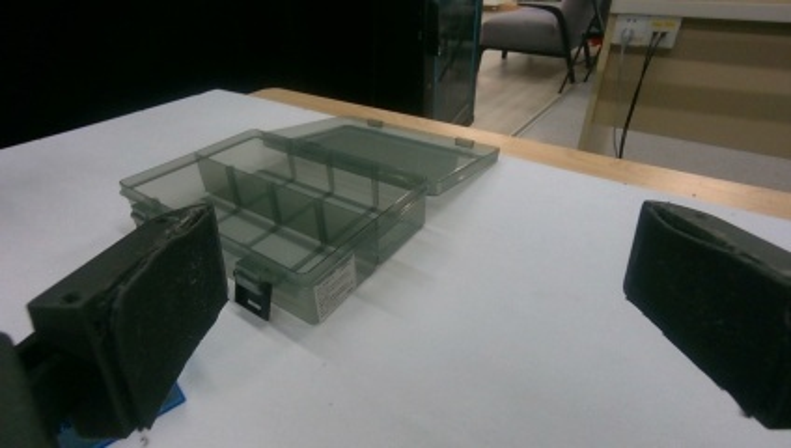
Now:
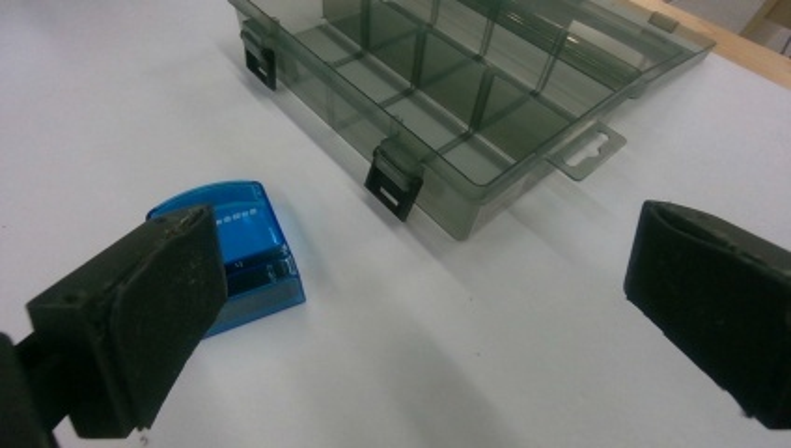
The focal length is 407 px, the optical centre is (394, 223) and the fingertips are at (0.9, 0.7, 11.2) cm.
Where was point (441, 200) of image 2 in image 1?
[297, 298]
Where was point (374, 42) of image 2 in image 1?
[245, 200]
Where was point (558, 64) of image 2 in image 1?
[380, 184]
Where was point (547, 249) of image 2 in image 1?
[385, 314]
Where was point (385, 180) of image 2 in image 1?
[248, 292]
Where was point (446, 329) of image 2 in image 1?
[305, 392]
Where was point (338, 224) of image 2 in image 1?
[215, 336]
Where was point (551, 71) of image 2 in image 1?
[378, 190]
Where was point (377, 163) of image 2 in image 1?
[238, 280]
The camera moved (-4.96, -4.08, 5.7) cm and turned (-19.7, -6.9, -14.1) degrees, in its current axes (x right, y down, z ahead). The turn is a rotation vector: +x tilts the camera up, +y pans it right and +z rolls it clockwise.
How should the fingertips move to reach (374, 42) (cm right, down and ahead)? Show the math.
Match in image 1: (245, 200)
Lens distortion: small
Without the rotation = (245, 200) rotated by (19.7, 6.9, 14.1) degrees = (315, 22)
Disparity in x = 315 − 374 = -59 px
Pixels from centre = 315 − 394 = -79 px
Depth = (focal length × move right − pixels from centre × move ahead) / disparity = (407 × (-4.96) − (-79) × 5.7) / (-59) = (-2018.72 − (-450.3)) / (-59) = -1568.42 / (-59) = 26.6 cm
Right of the camera = (x − centre x) × depth / focal length = (374 − 394) × 26.6 / 407 = -1.3 cm
Down from the camera = (y − centre y) × depth / focal length = (42 − 223) × 26.6 / 407 = -11.8 cm
From the fingertips = (right, down, depth) − fingertips = (-1.3, -11.8, 26.6) − (0.9, 0.7, 11.2) = (-2.2, -12.5, 15.4) cm
Is that point where the fingertips would close? no
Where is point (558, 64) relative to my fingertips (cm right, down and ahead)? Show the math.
Match in image 1: (380, 184)
Lens distortion: small
Without the rotation = (380, 184) rotated by (19.7, 6.9, 14.1) degrees = (460, 36)
Disparity in x = 460 − 558 = -98 px
Pixels from centre = 460 − 394 = 66 px
Depth = (focal length × move right − pixels from centre × move ahead) / disparity = (407 × (-4.96) − 66 × 5.7) / (-98) = (-2018.72 − 376.2) / (-98) = -2394.92 / (-98) = 24.4 cm
Right of the camera = (x − centre x) × depth / focal length = (558 − 394) × 24.4 / 407 = 9.8 cm
Down from the camera = (y − centre y) × depth / focal length = (64 − 223) × 24.4 / 407 = -9.5 cm
From the fingertips = (right, down, depth) − fingertips = (9.8, -9.5, 24.4) − (0.9, 0.7, 11.2) = (8.9, -10.2, 13.2) cm
Is that point where the fingertips would close? no
